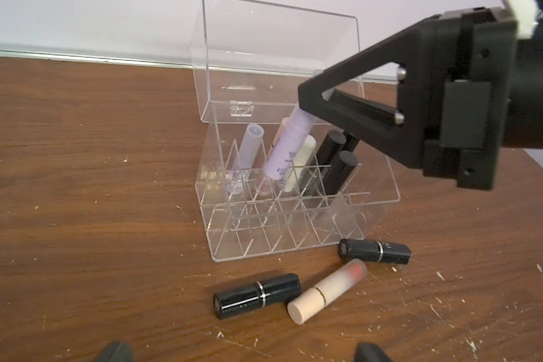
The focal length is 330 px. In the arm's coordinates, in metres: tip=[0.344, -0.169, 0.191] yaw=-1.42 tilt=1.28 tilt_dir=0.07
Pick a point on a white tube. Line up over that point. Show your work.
White tube: at (298, 128)
Going straight down, the gripper lands: below the image
Error right in the image: about 0.055 m
Error up in the image: about 0.153 m
Image right, in the arm's axes = (cos(yaw), sin(yaw)) = (cos(-1.42), sin(-1.42)) = (0.150, -0.989)
Image up, in the arm's axes = (-sin(yaw), cos(yaw)) = (0.989, 0.150)
Move = error right * image right + error up * image up = 0.055 * (0.150, -0.989) + 0.153 * (0.989, 0.150) = (0.160, -0.031) m
Goal = tip + move = (0.344, -0.169) + (0.160, -0.031) = (0.504, -0.200) m
Distance to move = sqrt(0.160^2 + (-0.031)^2) = 0.163 m
Lined up already (within 0.02 m)? 0.163 >= 0.02, so no
